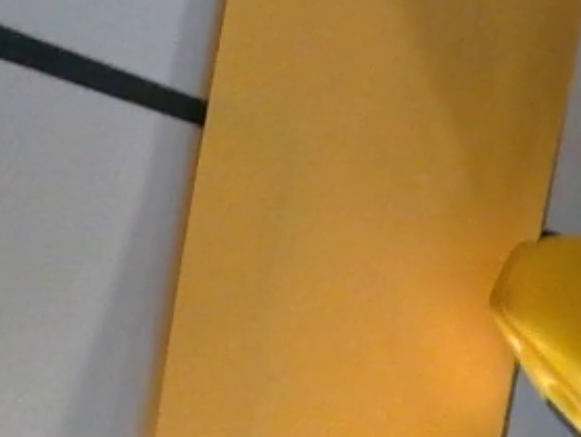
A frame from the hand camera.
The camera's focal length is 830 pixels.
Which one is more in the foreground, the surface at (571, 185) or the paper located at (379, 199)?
paper located at (379, 199)

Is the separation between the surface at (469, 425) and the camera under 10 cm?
no

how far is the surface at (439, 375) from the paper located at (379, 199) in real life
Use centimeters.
5

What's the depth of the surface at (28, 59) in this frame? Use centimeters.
10

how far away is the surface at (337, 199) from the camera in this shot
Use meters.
0.15

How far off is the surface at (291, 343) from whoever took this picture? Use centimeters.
14

